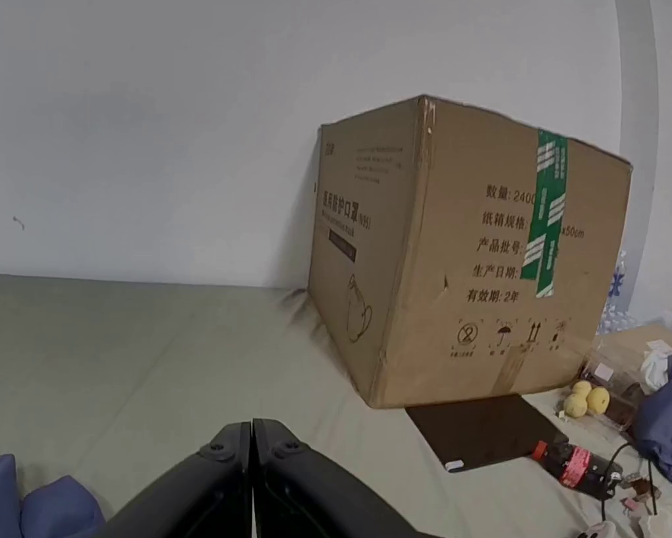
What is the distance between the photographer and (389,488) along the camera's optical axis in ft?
1.432

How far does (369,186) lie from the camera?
0.688 metres

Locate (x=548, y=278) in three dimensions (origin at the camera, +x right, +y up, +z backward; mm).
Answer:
(393, -18, -629)

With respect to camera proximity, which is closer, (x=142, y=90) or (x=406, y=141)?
(x=406, y=141)

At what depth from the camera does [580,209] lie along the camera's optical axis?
0.612 m

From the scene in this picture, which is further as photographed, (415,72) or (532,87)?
(532,87)

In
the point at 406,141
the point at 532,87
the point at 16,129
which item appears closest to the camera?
the point at 406,141

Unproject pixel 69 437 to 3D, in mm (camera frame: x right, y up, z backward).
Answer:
(-352, -239, -388)

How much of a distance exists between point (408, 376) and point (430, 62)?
969 millimetres

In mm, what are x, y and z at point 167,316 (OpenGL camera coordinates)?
(-396, -114, -818)

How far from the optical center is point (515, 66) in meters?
1.156

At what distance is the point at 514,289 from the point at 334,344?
40.2 cm

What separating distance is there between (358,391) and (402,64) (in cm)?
95.0

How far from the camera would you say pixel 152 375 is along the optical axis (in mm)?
578

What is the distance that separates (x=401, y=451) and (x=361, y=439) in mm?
63

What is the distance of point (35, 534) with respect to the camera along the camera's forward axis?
0.715 feet

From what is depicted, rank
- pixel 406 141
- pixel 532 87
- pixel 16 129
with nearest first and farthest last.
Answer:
pixel 406 141 < pixel 16 129 < pixel 532 87

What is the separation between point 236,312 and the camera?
2.983 ft

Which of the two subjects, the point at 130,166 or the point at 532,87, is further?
the point at 532,87

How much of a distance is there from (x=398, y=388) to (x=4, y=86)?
1.319 meters

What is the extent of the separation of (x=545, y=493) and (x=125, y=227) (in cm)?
115.5

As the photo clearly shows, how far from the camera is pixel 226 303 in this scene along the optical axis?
3.103 ft

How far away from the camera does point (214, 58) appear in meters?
0.903
